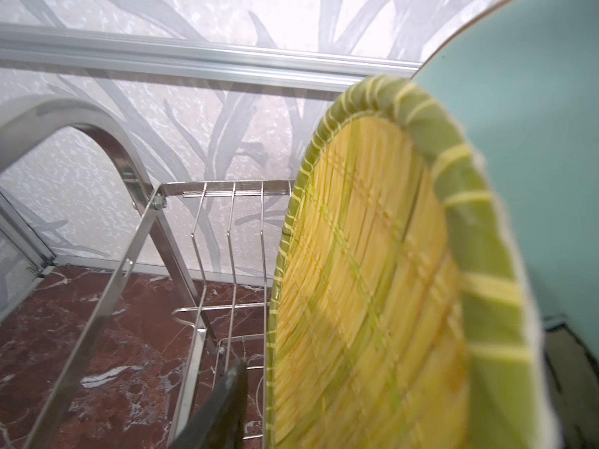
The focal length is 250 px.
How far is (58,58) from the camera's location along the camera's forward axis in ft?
1.027

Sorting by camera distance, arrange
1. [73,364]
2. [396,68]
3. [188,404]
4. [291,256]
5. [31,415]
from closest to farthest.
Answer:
[73,364] → [291,256] → [188,404] → [396,68] → [31,415]

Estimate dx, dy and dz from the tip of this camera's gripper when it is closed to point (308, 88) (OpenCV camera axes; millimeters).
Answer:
(10, -212, 228)

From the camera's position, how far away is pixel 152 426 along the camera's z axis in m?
0.366

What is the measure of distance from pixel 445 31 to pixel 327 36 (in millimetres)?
128

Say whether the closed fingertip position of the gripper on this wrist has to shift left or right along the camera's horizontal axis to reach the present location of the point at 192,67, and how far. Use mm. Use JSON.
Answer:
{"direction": "left", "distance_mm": 125}

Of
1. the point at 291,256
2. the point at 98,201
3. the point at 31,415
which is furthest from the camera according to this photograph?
the point at 98,201

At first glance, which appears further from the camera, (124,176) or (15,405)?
(15,405)

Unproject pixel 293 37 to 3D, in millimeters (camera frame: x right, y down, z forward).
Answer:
(-6, -200, 290)

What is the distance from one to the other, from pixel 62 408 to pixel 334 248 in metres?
0.132

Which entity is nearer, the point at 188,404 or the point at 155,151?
the point at 188,404

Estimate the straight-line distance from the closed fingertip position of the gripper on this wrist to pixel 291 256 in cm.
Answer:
8.2

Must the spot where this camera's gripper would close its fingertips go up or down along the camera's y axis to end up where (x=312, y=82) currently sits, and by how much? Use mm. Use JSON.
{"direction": "up", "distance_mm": 204}

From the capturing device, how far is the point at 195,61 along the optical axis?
0.299 m

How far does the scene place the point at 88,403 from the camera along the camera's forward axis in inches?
15.19

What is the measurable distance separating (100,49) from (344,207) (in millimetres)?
365

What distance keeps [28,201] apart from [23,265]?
0.158 meters

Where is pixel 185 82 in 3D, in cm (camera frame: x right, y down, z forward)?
(-14.7, -17.2, 33.5)

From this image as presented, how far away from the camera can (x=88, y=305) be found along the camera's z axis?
497 mm

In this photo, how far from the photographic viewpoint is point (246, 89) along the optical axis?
0.332 metres

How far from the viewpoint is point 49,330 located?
461 millimetres

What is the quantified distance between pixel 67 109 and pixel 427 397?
177 mm

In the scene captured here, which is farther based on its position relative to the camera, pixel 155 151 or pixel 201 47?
pixel 155 151

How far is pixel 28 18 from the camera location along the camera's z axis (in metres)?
0.308

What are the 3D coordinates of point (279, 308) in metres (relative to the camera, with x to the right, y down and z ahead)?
(-0.013, 0.053, 0.170)

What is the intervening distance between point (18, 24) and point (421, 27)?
0.465 m

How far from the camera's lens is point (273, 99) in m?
0.336
